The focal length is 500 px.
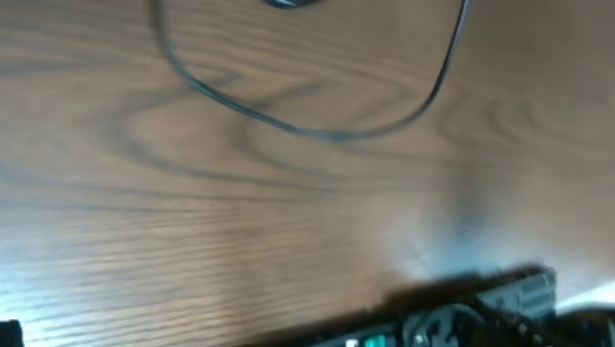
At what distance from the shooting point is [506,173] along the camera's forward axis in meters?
0.605

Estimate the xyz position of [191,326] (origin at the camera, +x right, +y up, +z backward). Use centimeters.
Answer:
(-8.2, -10.8, -34.7)

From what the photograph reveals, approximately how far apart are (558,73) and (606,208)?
25.2 cm

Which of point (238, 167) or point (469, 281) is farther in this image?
point (469, 281)

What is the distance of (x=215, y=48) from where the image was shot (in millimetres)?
343

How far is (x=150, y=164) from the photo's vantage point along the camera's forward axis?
0.318 meters

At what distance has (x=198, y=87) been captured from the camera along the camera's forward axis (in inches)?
13.25

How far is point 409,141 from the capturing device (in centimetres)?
48.7

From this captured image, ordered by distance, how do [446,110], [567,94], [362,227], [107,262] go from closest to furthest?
[107,262]
[362,227]
[446,110]
[567,94]

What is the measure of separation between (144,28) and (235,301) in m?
0.203

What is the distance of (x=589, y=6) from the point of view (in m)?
0.715

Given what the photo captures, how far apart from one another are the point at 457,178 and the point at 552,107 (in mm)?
214

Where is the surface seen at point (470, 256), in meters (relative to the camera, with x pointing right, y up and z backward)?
(0.175, -0.091, -0.570)

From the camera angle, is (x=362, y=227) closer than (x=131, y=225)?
No

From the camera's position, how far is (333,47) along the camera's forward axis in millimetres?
416

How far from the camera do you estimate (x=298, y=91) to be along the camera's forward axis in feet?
1.295

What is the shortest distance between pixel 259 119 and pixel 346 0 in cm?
13.3

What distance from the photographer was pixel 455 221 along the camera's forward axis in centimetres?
54.6

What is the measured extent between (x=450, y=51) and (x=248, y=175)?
27.0cm

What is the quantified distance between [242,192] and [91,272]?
4.73 inches

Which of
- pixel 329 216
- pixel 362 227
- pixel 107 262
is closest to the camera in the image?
pixel 107 262

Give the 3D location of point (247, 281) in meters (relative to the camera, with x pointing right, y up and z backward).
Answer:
(-0.046, -0.081, -0.375)

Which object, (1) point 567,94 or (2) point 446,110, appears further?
(1) point 567,94
